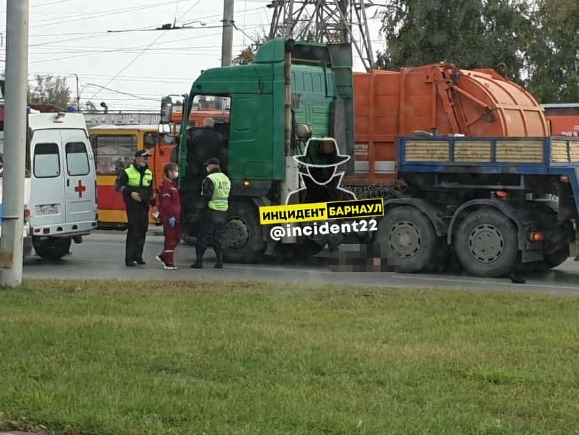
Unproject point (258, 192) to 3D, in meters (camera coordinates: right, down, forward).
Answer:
(-0.48, -0.39, 17.61)

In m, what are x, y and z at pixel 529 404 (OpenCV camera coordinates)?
(1.52, 1.19, 7.09)

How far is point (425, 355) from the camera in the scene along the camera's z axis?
880 centimetres

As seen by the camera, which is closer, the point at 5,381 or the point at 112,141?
the point at 5,381

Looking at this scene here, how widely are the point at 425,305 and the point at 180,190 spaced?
7.23 metres

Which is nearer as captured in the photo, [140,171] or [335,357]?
[335,357]

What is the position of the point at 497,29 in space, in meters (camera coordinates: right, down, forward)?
(4.91, -4.44, 26.47)

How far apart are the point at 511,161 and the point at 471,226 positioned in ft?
3.63

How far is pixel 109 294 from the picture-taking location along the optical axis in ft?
41.4

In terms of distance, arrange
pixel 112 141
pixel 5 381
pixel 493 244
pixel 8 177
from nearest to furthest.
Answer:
pixel 5 381, pixel 8 177, pixel 493 244, pixel 112 141

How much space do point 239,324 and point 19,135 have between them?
4.21m

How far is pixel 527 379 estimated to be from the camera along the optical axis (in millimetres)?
7832

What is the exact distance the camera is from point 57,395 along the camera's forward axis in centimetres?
742

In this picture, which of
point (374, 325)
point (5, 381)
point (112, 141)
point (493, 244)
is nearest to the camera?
point (5, 381)

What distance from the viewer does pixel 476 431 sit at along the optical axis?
6426 millimetres

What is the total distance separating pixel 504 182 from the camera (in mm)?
15922

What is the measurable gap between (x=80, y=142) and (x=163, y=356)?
11.1 metres

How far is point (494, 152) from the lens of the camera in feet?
52.0

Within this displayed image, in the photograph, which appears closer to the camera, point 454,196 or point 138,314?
point 138,314

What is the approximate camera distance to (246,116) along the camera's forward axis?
17.6 m

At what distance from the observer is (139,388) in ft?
25.1

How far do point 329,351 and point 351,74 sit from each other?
378 inches

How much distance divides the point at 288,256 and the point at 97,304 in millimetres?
6563
